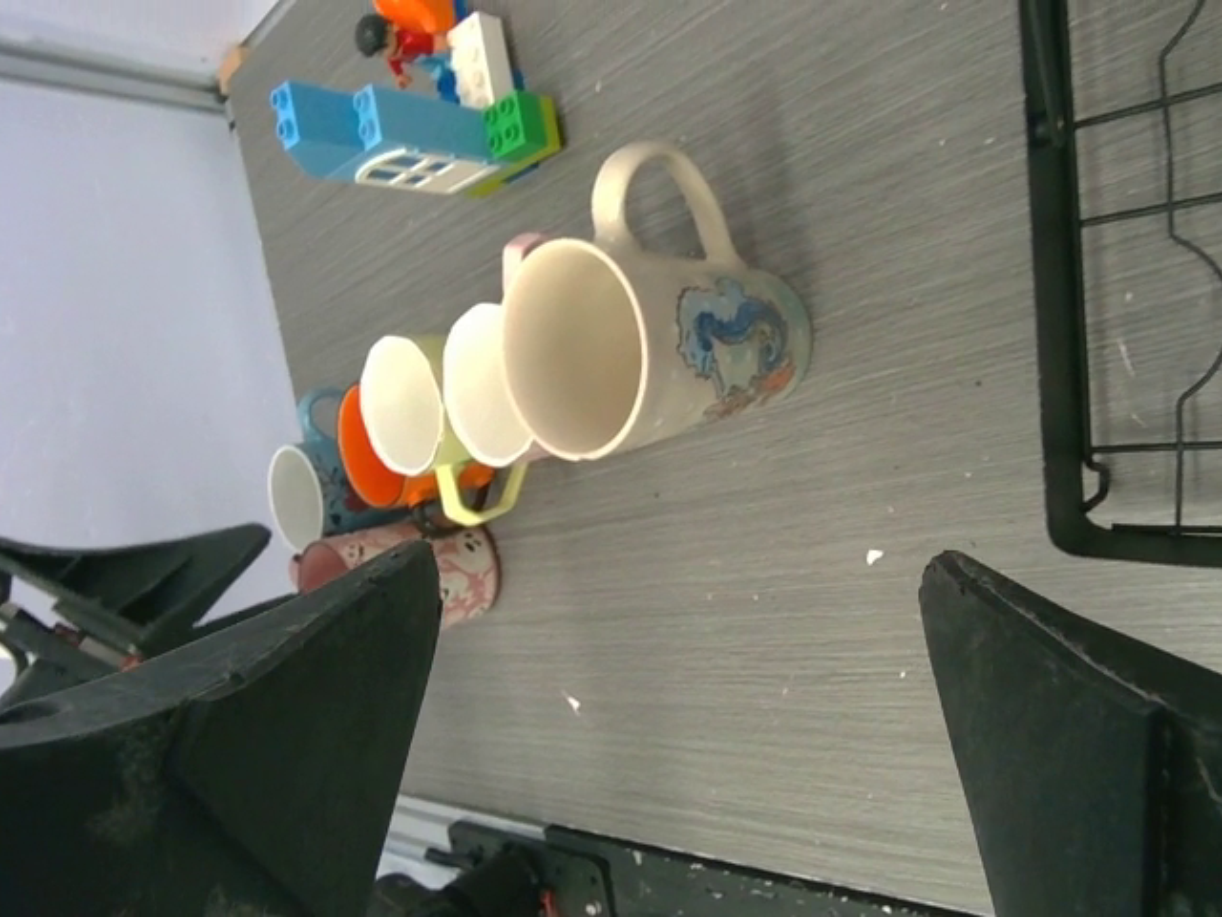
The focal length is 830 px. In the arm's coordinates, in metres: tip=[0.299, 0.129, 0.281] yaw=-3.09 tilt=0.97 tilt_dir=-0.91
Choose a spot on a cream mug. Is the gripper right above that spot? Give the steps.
Cream mug: pixel (655, 342)
Going straight down, the gripper lands at: (1040, 459)
Offset right in the picture: about -0.126 m
Offset up in the picture: about 0.044 m
Picture right, in the arm's axes = (cos(yaw), sin(yaw)) = (cos(-3.09), sin(-3.09)) = (-0.999, -0.052)
Picture up, in the arm's axes = (-sin(yaw), cos(yaw)) = (0.052, -0.999)
Move = offset right * picture right + offset up * picture up = -0.126 * (-0.999, -0.052) + 0.044 * (0.052, -0.999) = (0.128, -0.037) m
Target = tip + move = (0.299, 0.129) + (0.128, -0.037) = (0.427, 0.092) m
Length of the move = sqrt(0.128^2 + (-0.037)^2) = 0.133 m
Lined up (within 0.02 m)? 0.133 >= 0.02, so no
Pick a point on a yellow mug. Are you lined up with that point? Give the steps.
Yellow mug: pixel (421, 449)
Going straight down, the gripper lands at: (1040, 459)
Offset right in the picture: about -0.331 m
Offset up in the picture: about -0.015 m
Picture right, in the arm's axes = (cos(yaw), sin(yaw)) = (cos(-3.09), sin(-3.09)) = (-0.999, -0.052)
Picture up, in the arm's axes = (-sin(yaw), cos(yaw)) = (0.052, -0.999)
Move = offset right * picture right + offset up * picture up = -0.331 * (-0.999, -0.052) + (-0.015) * (0.052, -0.999) = (0.330, 0.032) m
Target = tip + move = (0.299, 0.129) + (0.330, 0.032) = (0.629, 0.161) m
Length of the move = sqrt(0.330^2 + 0.032^2) = 0.332 m
Lined up (within 0.02 m)? 0.332 >= 0.02, so no
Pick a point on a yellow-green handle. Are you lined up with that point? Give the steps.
Yellow-green handle: pixel (470, 516)
Going straight down, the gripper lands at: (1040, 459)
Offset right in the picture: about -0.313 m
Offset up in the picture: about -0.055 m
Picture right, in the arm's axes = (cos(yaw), sin(yaw)) = (cos(-3.09), sin(-3.09)) = (-0.999, -0.052)
Picture up, in the arm's axes = (-sin(yaw), cos(yaw)) = (0.052, -0.999)
Move = offset right * picture right + offset up * picture up = -0.313 * (-0.999, -0.052) + (-0.055) * (0.052, -0.999) = (0.310, 0.071) m
Target = tip + move = (0.299, 0.129) + (0.310, 0.071) = (0.609, 0.200) m
Length of the move = sqrt(0.310^2 + 0.071^2) = 0.318 m
Lined up (within 0.02 m)? 0.318 >= 0.02, so no
